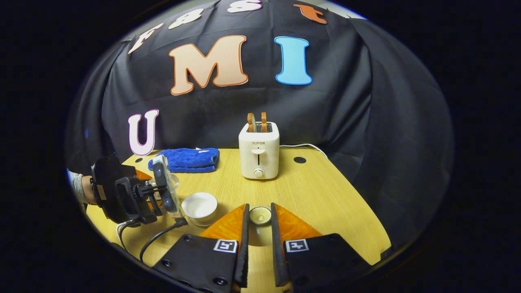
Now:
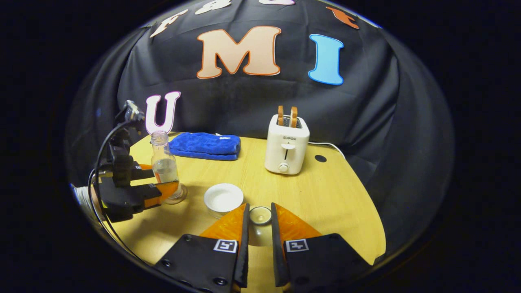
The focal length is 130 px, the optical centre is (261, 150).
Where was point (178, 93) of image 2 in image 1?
[156, 111]
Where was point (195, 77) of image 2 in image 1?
[170, 94]
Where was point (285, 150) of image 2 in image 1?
[257, 156]
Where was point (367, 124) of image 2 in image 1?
[344, 119]
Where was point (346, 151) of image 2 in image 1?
[327, 150]
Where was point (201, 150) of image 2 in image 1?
[181, 164]
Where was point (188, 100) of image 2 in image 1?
[166, 117]
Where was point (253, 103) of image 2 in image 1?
[226, 114]
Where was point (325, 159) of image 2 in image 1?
[304, 160]
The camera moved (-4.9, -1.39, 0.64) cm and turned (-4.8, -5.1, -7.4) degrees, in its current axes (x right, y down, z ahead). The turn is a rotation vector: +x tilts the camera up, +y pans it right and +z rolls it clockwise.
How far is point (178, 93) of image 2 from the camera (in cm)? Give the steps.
Same point in image 1: (156, 111)
Lens distortion: too large to triangulate
Depth: about 55.7 cm
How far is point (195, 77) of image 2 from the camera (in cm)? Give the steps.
Same point in image 1: (170, 94)
Lens distortion: too large to triangulate
Depth: about 50.0 cm
